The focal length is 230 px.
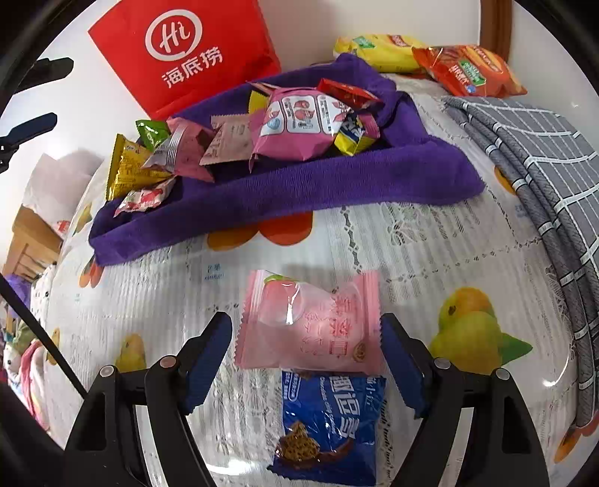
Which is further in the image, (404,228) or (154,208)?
(154,208)

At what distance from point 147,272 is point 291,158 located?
157 millimetres

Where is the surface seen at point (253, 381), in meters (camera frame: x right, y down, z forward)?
(-0.029, 0.072, 0.115)

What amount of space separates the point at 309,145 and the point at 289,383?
13.0 centimetres

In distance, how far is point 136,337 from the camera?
14.5 centimetres

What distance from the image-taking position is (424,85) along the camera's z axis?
22.3 cm

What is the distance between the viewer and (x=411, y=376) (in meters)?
0.068

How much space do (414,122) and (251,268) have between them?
0.160 metres

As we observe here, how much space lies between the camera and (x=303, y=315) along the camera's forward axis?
0.109 m

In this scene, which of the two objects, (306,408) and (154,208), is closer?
(306,408)

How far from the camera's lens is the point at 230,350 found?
0.127 metres

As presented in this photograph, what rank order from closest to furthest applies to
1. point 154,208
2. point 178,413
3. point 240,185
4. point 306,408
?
point 178,413
point 306,408
point 240,185
point 154,208

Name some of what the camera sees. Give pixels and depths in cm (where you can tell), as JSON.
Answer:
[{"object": "folded grey checked cloth", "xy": [543, 157]}, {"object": "yellow bag", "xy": [377, 51]}, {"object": "pink peach packet", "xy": [308, 323], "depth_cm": 10.8}, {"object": "blue chocolate packet", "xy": [329, 423], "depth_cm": 8.0}, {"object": "fruit-print tablecloth", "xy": [411, 262], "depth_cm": 12.8}]

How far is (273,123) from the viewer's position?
0.375 feet

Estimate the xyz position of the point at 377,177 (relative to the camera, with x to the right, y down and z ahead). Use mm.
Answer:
(45, -48, 132)

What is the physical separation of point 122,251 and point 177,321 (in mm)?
99

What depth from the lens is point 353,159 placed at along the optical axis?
125 millimetres

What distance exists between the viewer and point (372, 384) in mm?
94
